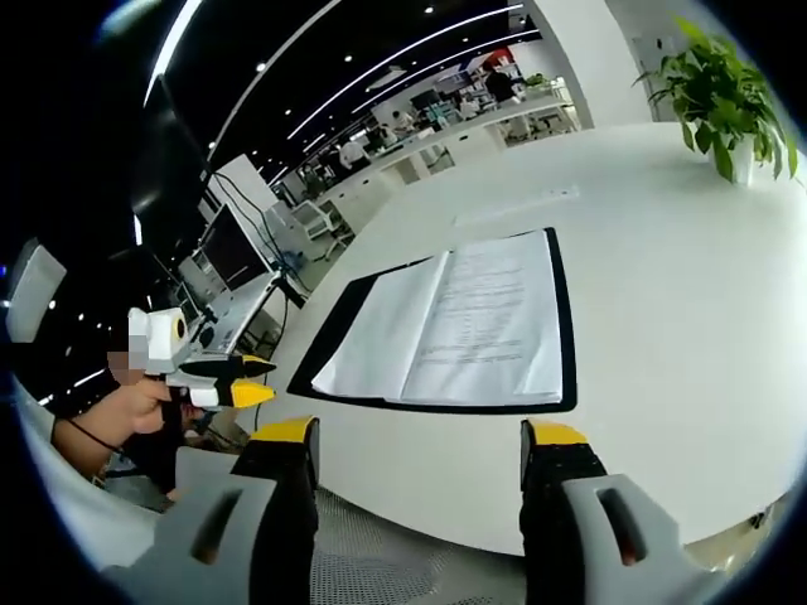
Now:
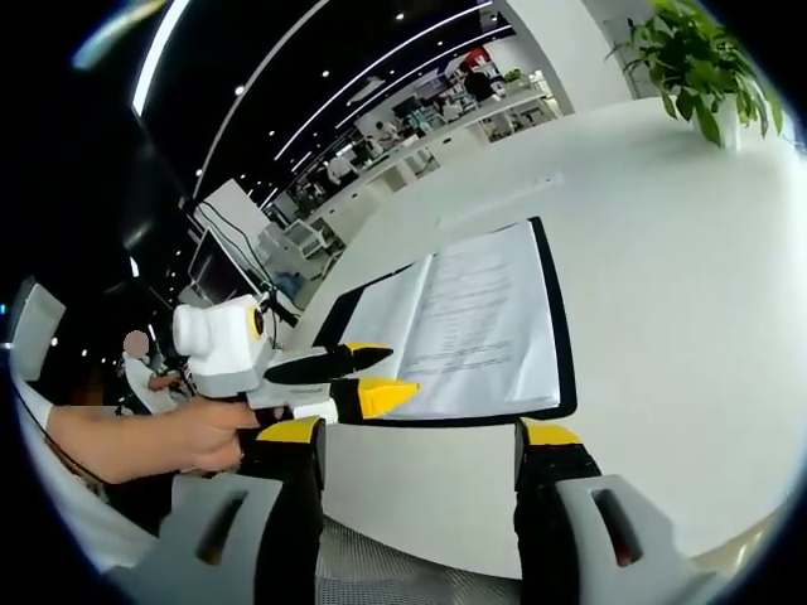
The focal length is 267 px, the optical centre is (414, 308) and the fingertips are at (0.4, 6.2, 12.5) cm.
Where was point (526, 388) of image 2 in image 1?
[534, 384]
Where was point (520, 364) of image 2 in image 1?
[529, 362]
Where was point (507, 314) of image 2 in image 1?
[520, 315]
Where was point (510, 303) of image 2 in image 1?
[523, 305]
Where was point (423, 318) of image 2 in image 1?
[438, 311]
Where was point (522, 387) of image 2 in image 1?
[531, 382]
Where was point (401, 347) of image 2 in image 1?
[416, 336]
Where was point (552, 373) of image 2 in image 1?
[557, 372]
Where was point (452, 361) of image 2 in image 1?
[465, 353]
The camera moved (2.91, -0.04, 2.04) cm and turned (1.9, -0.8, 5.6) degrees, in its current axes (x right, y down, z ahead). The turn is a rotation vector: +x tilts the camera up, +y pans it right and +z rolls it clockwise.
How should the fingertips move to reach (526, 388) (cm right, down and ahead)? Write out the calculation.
Match in image 1: (534, 384)
Lens distortion: too large to triangulate
Estimated depth ≈ 20.7 cm
Right of the camera ≈ 9.6 cm
Down from the camera ≈ 6.9 cm
From the fingertips = (right, down, depth) − fingertips = (9.6, 6.9, 20.7) − (0.4, 6.2, 12.5) = (9.2, 0.7, 8.2) cm
Between the fingers? no
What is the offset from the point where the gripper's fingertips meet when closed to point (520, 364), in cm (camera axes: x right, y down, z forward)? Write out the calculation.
Match in image 1: (529, 362)
Lens distortion: too large to triangulate
Estimated depth ≈ 22.6 cm
Right of the camera ≈ 9.6 cm
Down from the camera ≈ 5.2 cm
From the fingertips = (right, down, depth) − fingertips = (9.6, 5.2, 22.6) − (0.4, 6.2, 12.5) = (9.2, -1.0, 10.1) cm
Between the fingers? no
